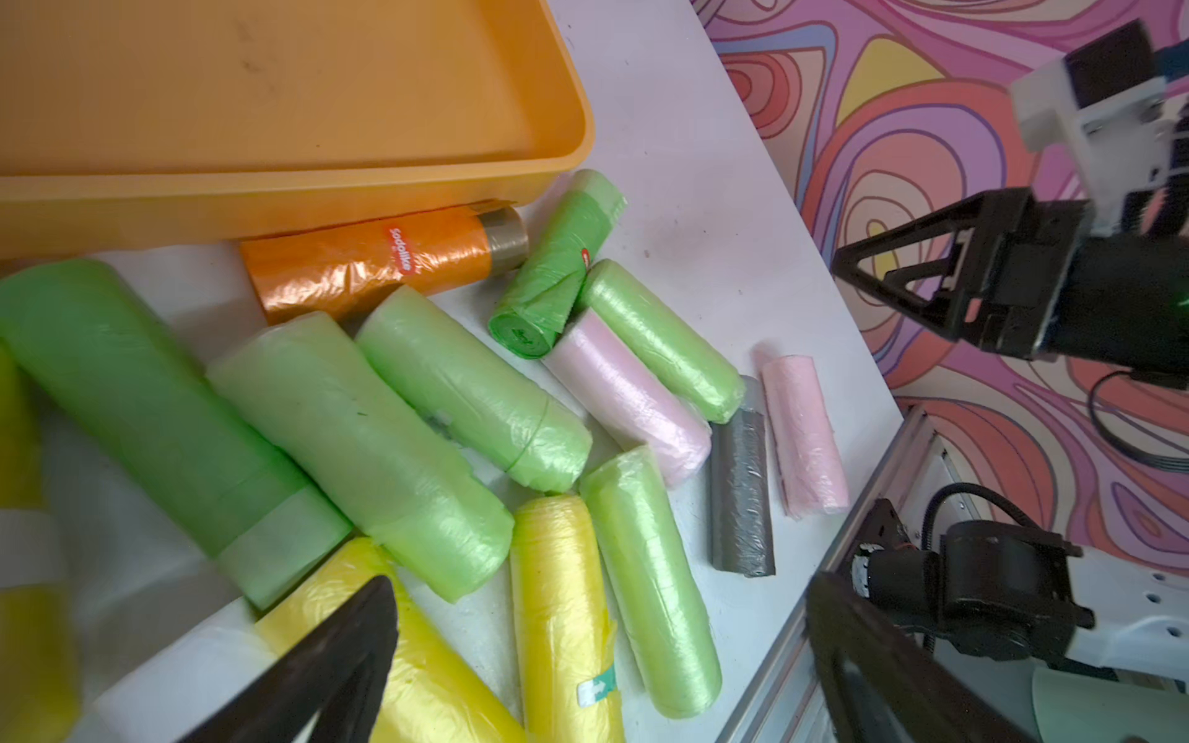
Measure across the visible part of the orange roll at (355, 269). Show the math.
True span: about 14.4 cm
Endpoints: (254, 286), (528, 242)
Apparent span = sqrt((528 - 254)^2 + (286 - 242)^2) = 278 px
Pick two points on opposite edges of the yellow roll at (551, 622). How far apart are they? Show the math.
True span: about 5.0 cm
Endpoints: (515, 626), (609, 617)
Apparent span = sqrt((609 - 515)^2 + (626 - 617)^2) = 94 px
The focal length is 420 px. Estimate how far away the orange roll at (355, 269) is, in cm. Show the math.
Distance from the camera = focal length * true span / apparent span = 420 * 14.4 / 278 = 21.8 cm
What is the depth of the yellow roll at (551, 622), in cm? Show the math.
Distance from the camera = focal length * true span / apparent span = 420 * 5.0 / 94 = 22.3 cm
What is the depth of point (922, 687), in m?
0.062
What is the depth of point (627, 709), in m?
0.261
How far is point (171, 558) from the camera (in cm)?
17.7
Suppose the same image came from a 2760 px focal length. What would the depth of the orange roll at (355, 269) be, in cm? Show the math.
Distance from the camera = focal length * true span / apparent span = 2760 * 14.4 / 278 = 143.0 cm
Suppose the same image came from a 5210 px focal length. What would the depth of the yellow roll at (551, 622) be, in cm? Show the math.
Distance from the camera = focal length * true span / apparent span = 5210 * 5.0 / 94 = 277.1 cm
